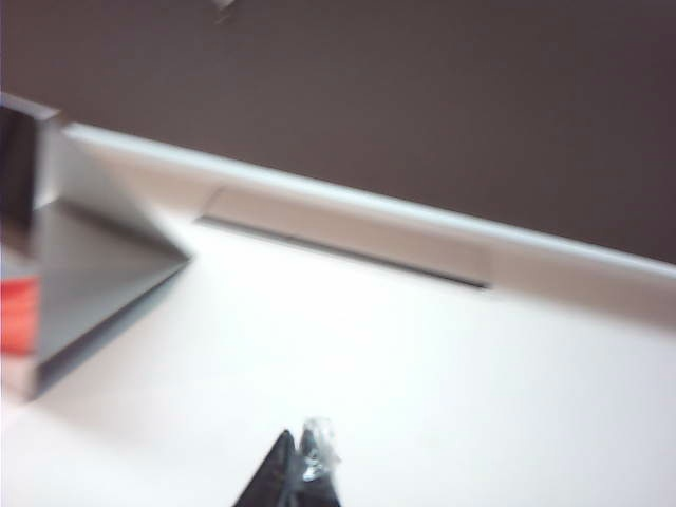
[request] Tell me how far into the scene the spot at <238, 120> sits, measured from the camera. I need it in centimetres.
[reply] 64.8 cm.
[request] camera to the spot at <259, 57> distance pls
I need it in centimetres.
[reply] 59.1 cm.
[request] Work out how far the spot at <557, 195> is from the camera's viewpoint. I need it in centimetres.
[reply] 63.2 cm.
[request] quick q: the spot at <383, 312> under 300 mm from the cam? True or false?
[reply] False.
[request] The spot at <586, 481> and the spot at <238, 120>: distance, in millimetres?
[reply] 562 mm.
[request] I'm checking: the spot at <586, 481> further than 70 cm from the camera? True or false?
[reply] False.
